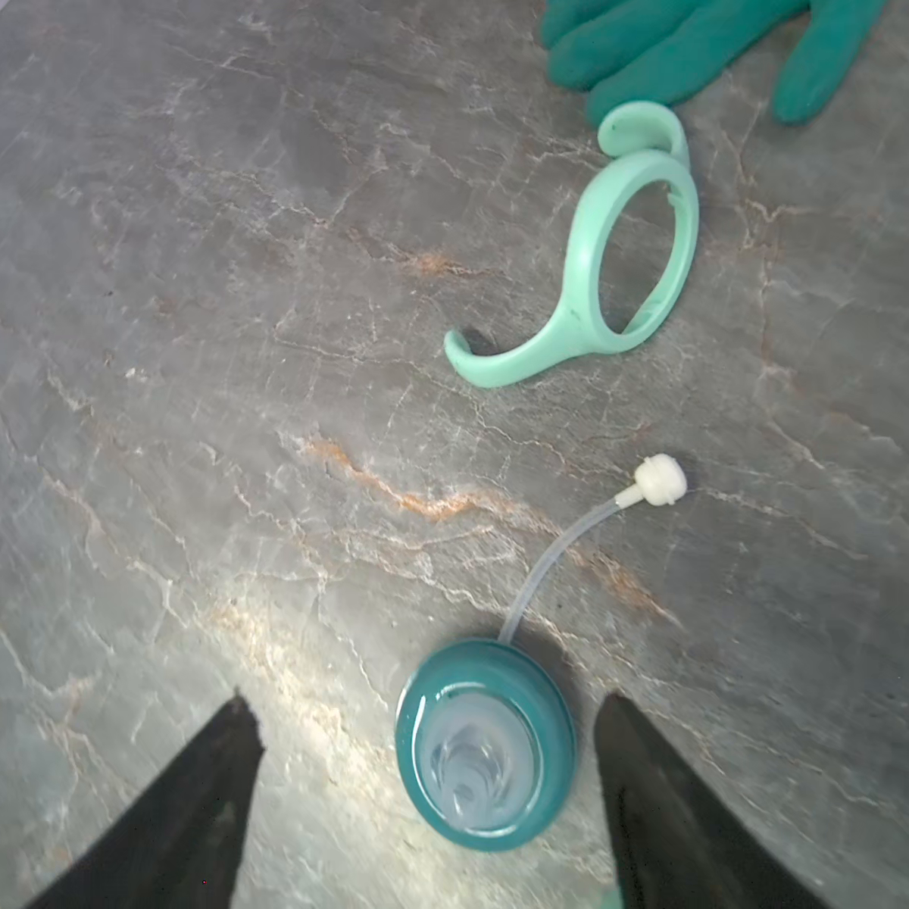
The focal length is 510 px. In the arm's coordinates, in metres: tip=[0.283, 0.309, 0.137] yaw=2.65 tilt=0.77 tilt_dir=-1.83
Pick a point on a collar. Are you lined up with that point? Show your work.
Collar: at (483, 748)
Spot straight below the gripper: (483, 667)
Gap right in the image ≈ 0.000 m
Gap up in the image ≈ -0.025 m
Image right, in the arm's axes = (cos(yaw), sin(yaw)) = (cos(2.65), sin(2.65)) = (-0.882, 0.472)
Image up, in the arm's axes = (-sin(yaw), cos(yaw)) = (-0.472, -0.882)
Move = gap right × image right + gap up × image up = 0.000 × (-0.882, 0.472) + (-0.025) × (-0.472, -0.882) = (0.012, 0.022) m
New position = tip + move = (0.283, 0.309) + (0.012, 0.022) = (0.295, 0.331) m
Distance to move = √(0.012² + 0.022²) = 0.025 m
Lined up (within 0.02 m)? 0.025 ≥ 0.02, so no
